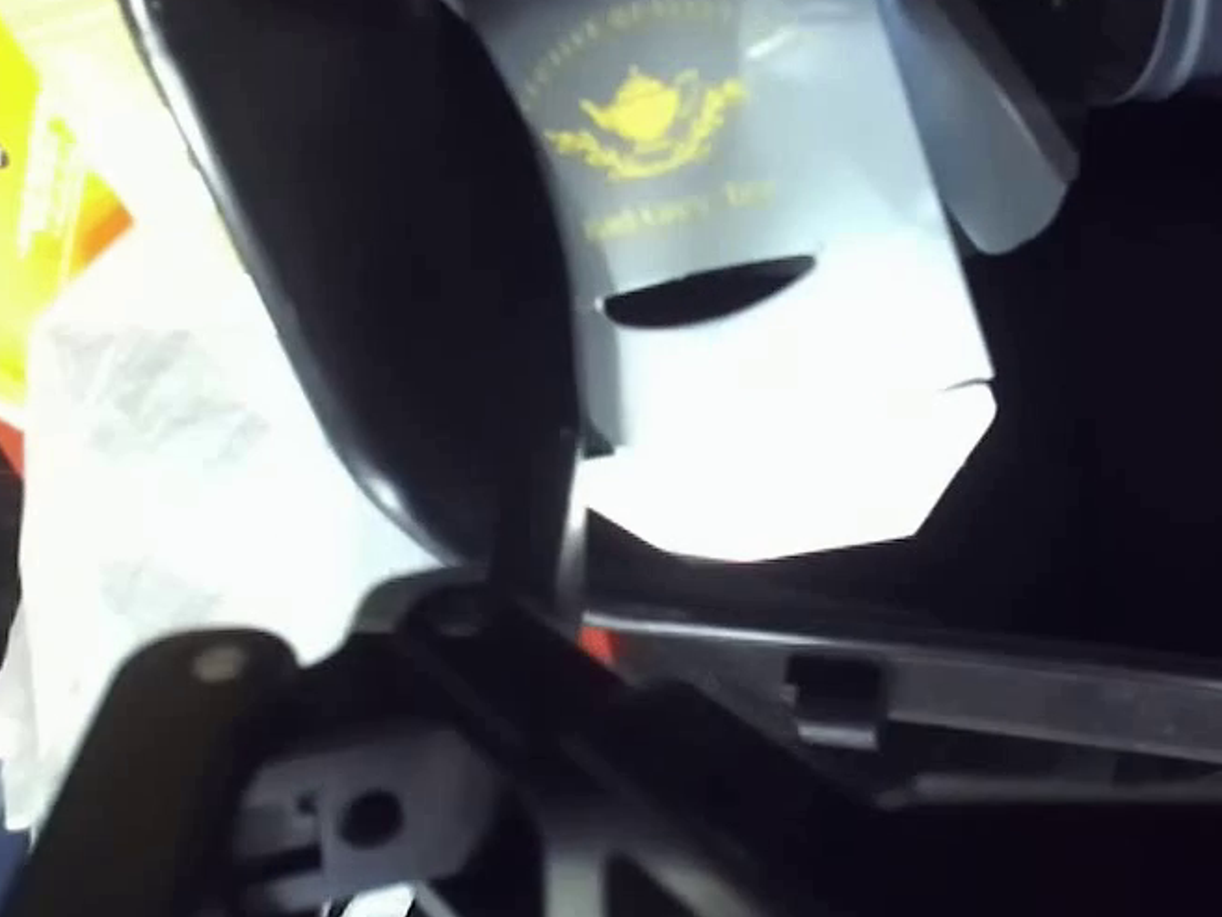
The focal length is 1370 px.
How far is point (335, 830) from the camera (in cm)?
11.2
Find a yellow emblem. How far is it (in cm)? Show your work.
Location: (663, 116)
Endpoints: (625, 79), (677, 167)
Size in pixels = sqrt((677 - 625)^2 + (167 - 79)^2) = 102 px
Real size ≈ 1.2 cm
Distance from the camera = focal length * real size / size in pixels = 1370 * 1.2 / 102 = 16.1 cm
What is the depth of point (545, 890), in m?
0.099
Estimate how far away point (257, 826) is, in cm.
9.6
